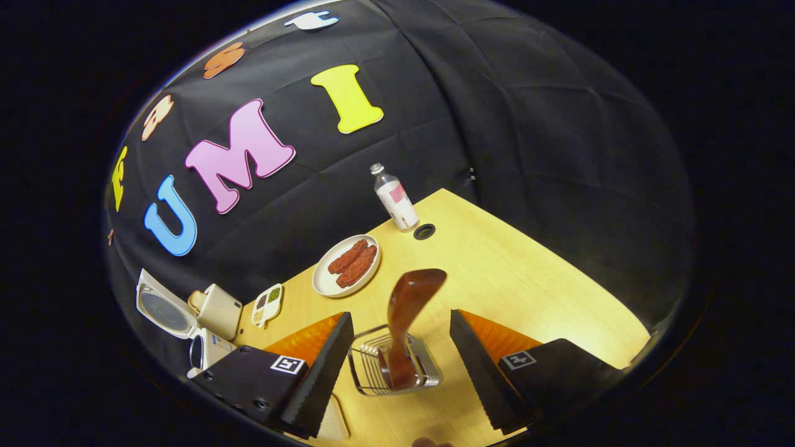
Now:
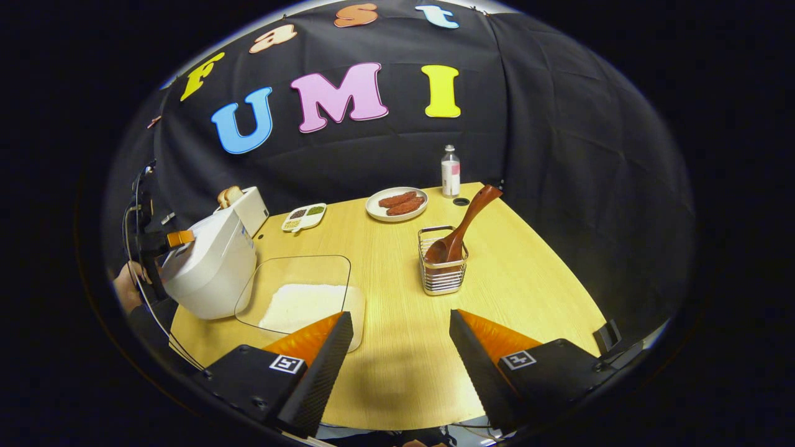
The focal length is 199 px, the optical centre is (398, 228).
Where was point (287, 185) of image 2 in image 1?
[245, 268]
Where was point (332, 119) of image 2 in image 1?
[241, 187]
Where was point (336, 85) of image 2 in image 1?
[227, 146]
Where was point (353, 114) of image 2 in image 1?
[259, 171]
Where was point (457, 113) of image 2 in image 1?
[379, 114]
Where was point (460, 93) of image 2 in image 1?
[371, 89]
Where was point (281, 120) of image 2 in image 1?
[197, 208]
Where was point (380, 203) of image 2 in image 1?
[330, 270]
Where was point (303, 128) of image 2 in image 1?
[220, 208]
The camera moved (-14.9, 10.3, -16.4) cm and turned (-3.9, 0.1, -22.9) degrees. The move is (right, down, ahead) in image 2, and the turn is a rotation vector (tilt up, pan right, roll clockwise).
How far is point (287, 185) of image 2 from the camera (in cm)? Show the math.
Same point in image 1: (245, 268)
Lens distortion: too large to triangulate
Depth by eye ≈ 75.6 cm
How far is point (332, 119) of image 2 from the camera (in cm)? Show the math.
Same point in image 1: (241, 187)
Lens distortion: too large to triangulate
Depth by eye ≈ 64.2 cm
